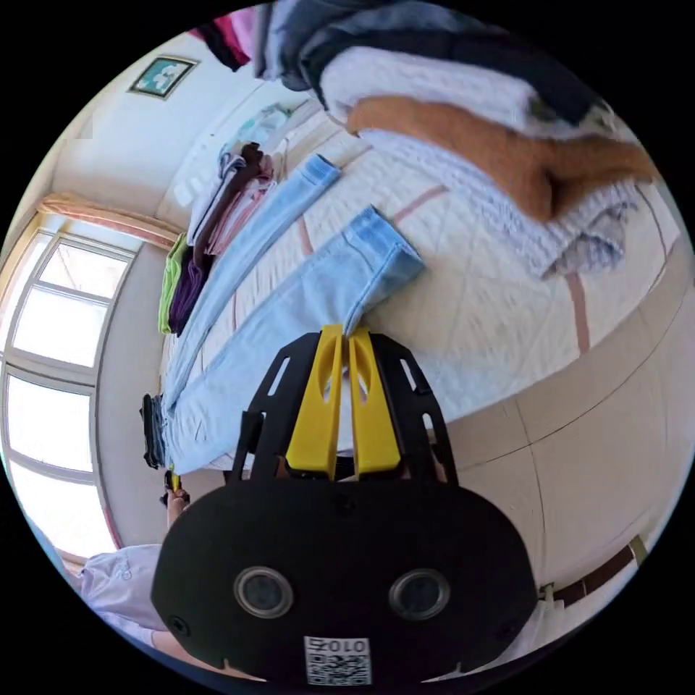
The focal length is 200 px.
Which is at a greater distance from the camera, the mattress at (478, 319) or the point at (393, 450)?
That's the mattress at (478, 319).
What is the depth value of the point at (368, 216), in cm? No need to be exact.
I'd estimate 18 centimeters.
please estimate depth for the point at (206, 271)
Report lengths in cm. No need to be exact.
Roughly 54 centimeters from the viewpoint.
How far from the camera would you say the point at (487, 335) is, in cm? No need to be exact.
It's about 12 centimeters away.
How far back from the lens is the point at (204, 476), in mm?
1204 millimeters or so.
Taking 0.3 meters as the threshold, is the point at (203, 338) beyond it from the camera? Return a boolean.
True
